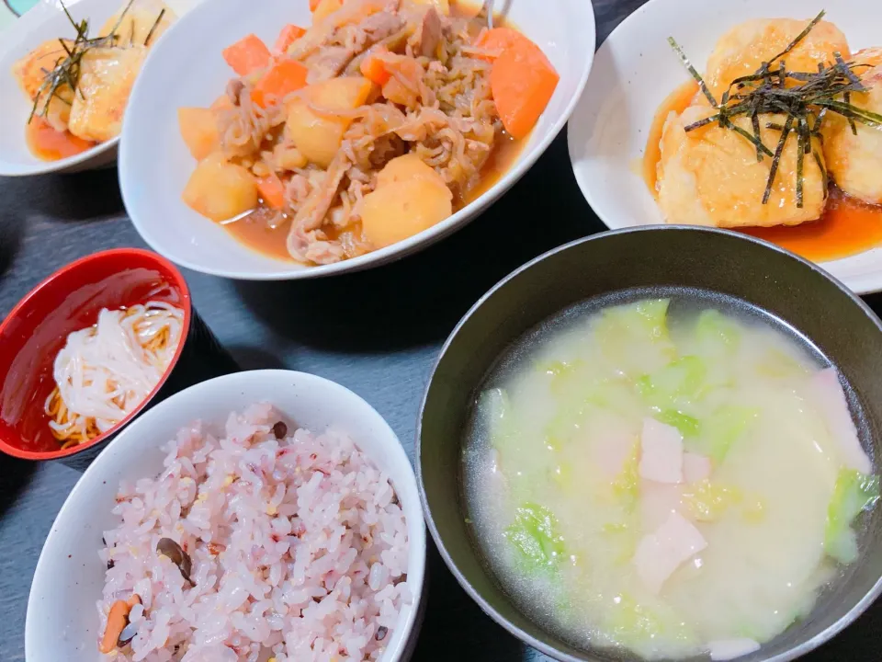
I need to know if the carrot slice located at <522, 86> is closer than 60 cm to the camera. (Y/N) Y
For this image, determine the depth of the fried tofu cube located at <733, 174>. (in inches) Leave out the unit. 11.4
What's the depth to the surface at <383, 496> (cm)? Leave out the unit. 24.6
